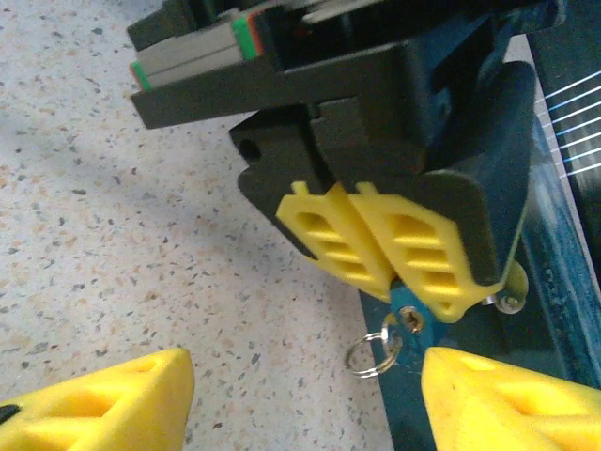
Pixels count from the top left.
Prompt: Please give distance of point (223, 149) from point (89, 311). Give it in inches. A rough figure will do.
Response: 4in

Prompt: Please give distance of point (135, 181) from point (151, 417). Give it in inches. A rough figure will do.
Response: 4in

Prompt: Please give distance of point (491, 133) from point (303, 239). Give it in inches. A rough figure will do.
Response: 2in

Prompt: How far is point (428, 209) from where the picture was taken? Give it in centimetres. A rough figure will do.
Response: 7cm

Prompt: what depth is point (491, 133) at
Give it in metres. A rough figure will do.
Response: 0.06m

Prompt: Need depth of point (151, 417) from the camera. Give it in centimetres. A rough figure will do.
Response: 7cm

